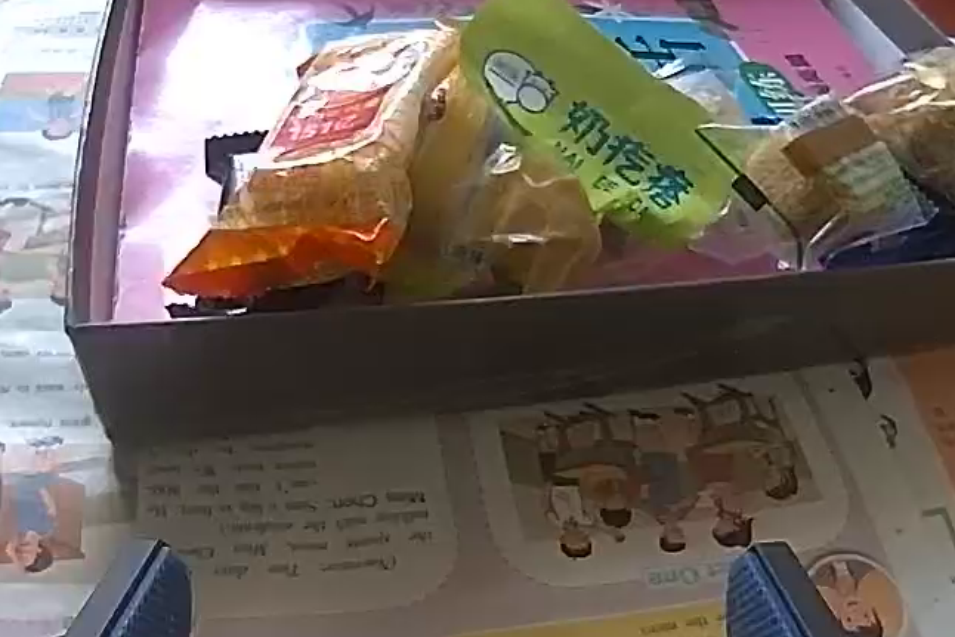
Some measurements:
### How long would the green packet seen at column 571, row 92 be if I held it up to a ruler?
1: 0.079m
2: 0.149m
1

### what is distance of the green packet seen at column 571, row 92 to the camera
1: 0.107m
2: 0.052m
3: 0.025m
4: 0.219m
4

